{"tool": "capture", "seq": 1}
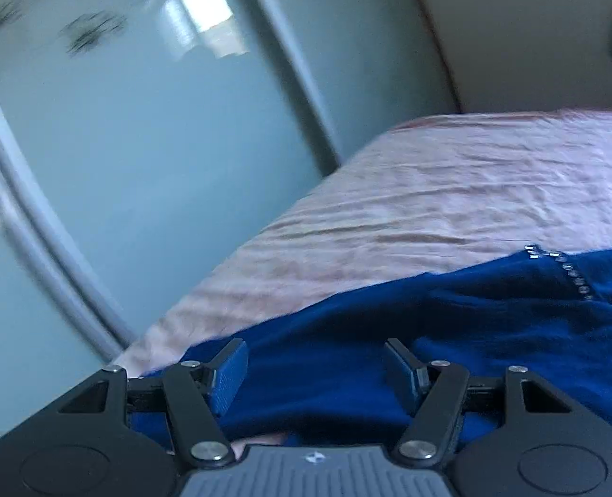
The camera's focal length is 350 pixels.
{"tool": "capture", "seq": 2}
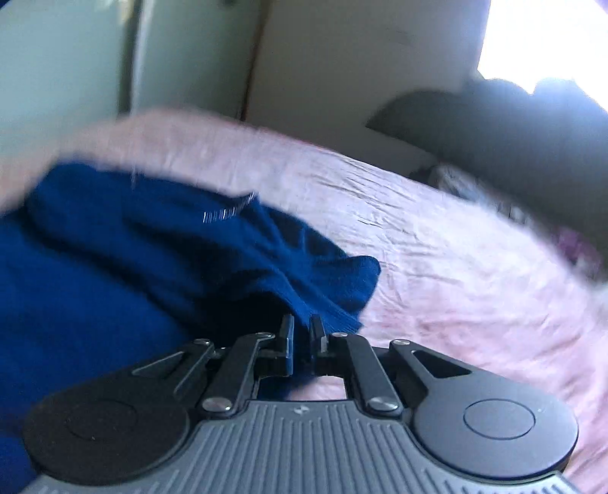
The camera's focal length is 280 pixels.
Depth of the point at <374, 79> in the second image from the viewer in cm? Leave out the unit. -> 119.7
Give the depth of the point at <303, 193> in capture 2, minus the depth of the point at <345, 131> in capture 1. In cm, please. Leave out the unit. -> -56.1
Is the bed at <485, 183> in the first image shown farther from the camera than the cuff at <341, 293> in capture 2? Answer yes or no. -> Yes
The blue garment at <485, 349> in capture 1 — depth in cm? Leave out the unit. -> 20.2
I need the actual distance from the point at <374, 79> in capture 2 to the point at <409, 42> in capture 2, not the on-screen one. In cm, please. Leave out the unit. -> 28.1
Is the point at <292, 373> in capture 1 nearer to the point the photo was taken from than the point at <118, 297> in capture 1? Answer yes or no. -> Yes
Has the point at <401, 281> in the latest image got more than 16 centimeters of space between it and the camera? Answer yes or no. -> Yes
